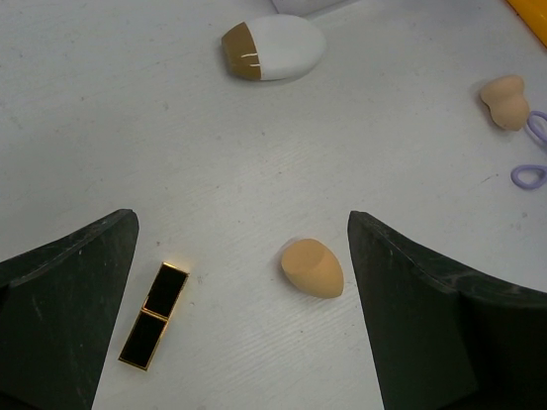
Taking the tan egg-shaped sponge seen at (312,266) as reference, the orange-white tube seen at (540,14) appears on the right side in the photo.
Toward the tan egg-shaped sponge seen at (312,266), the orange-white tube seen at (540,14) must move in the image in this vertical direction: down.
